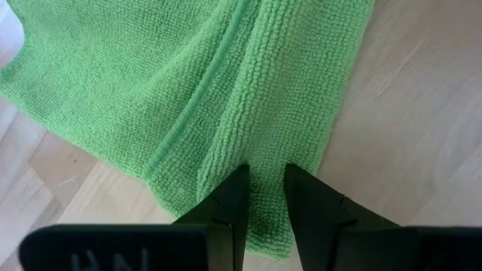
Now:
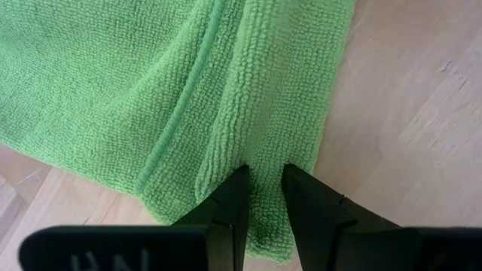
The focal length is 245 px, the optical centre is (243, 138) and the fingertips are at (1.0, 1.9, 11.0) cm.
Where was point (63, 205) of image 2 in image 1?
[98, 211]
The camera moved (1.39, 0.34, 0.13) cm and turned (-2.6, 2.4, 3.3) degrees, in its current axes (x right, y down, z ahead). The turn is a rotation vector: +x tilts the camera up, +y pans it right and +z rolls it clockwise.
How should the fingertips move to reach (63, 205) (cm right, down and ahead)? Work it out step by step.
In image 1: (98, 211)
Lens distortion: small
Without the rotation = (98, 211) rotated by (2.6, -2.4, -3.3) degrees = (90, 209)
Shift in x = 90 - 63 = 27 px
Pixels from centre = 90 - 243 = -153 px
Depth = (focal length · move right - pixels from centre · move ahead) / shift = (245 · 1.39 - (-153) · 0.13) / 27 = (340.55 - (-19.89)) / 27 = 360.44 / 27 = 13.3 cm
Right of the camera ≈ -9.9 cm
Down from the camera ≈ 3.7 cm
Offset = (right, down, depth) - fingertips = (-9.9, 3.7, 13.3) - (1.0, 1.9, 11.0) = (-10.9, 1.8, 2.3) cm
Between the fingers? no
